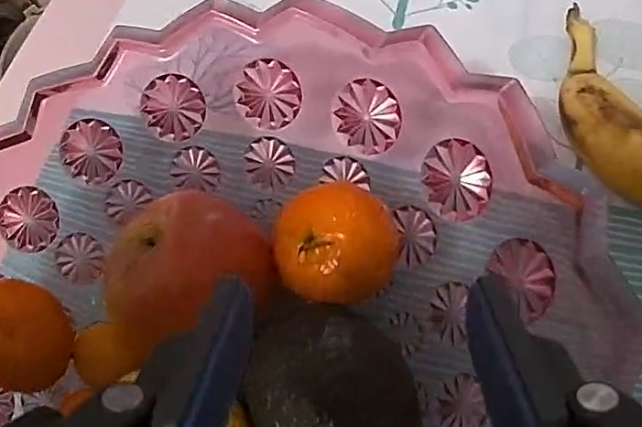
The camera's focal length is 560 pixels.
(1) Now find how far the small orange fruit at (x=337, y=242) is from the banana at (x=637, y=155).
Solution: 12.6 cm.
(2) How wide is the small orange fruit at (x=337, y=242), for grasping purposes?
Solution: 4.4 cm.
(3) Depth to the small orange fruit at (x=337, y=242), please.
Solution: 18.4 cm.
